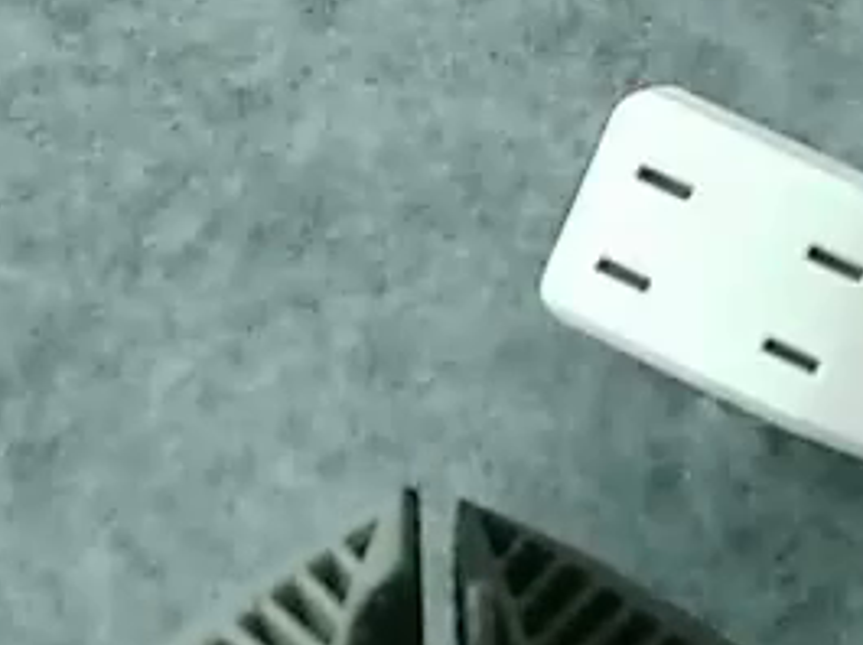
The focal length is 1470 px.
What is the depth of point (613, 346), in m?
0.177
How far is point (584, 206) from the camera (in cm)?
17.4
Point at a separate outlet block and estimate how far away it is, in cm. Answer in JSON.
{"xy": [734, 255], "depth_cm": 17.0}
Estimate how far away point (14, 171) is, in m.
0.199
